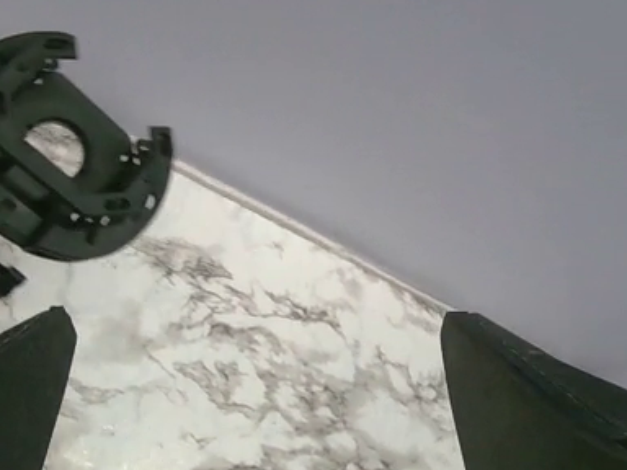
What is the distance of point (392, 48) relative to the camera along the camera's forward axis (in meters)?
0.412

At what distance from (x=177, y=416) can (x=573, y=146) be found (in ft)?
1.234

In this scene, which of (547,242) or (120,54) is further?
(547,242)

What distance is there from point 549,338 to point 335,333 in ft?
1.323

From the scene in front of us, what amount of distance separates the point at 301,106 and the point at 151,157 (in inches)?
8.36

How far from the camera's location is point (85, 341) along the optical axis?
1.574ft

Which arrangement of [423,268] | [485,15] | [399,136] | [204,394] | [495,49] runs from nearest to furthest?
[485,15], [495,49], [399,136], [204,394], [423,268]

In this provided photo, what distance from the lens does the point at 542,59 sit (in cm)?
40.2

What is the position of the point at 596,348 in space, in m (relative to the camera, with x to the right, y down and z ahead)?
(0.405, 0.162, 0.923)

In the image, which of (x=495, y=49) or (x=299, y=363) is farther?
(x=299, y=363)

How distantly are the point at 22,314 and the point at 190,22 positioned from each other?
0.238m

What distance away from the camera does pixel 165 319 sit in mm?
531

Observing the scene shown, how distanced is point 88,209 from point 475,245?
47.1 centimetres

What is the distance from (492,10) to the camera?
0.371 metres

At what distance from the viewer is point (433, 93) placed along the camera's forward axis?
0.448m

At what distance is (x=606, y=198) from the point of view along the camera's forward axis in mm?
541

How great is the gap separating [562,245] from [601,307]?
18.7 cm

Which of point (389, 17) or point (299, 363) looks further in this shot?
point (299, 363)

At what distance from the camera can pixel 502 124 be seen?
471 millimetres

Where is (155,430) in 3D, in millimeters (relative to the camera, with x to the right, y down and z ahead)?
(-127, 157, 505)

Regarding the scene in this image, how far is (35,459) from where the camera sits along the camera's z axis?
0.122 meters

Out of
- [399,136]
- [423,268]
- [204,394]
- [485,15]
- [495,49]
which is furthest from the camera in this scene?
[423,268]

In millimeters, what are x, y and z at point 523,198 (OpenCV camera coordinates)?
(181, -32, 562)
